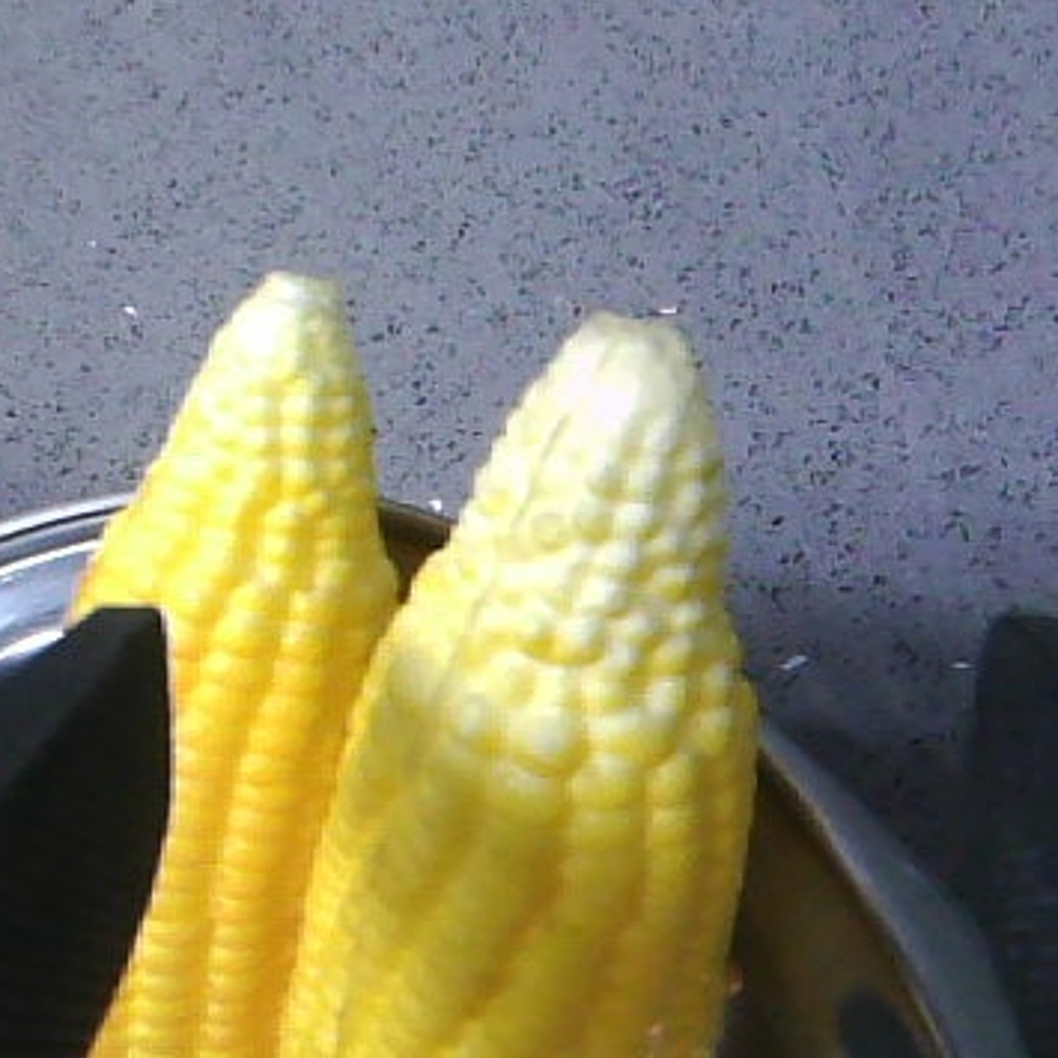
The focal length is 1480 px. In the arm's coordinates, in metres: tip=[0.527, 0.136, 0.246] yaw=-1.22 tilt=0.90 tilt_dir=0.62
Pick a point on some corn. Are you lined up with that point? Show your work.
Corn: at (526, 886)
Where the gripper would land, going straight down: (645, 773)
Offset right in the picture ≈ -0.013 m
Offset up in the picture ≈ -0.009 m
Picture right, in the arm's axes = (cos(yaw), sin(yaw)) = (cos(-1.22), sin(-1.22)) = (0.344, -0.939)
Picture up, in the arm's axes = (-sin(yaw), cos(yaw)) = (0.939, 0.344)
Move = offset right · picture right + offset up · picture up = -0.013 · (0.344, -0.939) + (-0.009) · (0.939, 0.344) = (-0.013, 0.009) m
New position = tip + move = (0.527, 0.136) + (-0.013, 0.009) = (0.514, 0.145) m
Length of the move = √((-0.013)² + 0.009²) = 0.016 m
Lined up (within 0.02 m)? 0.016 < 0.02, so yes
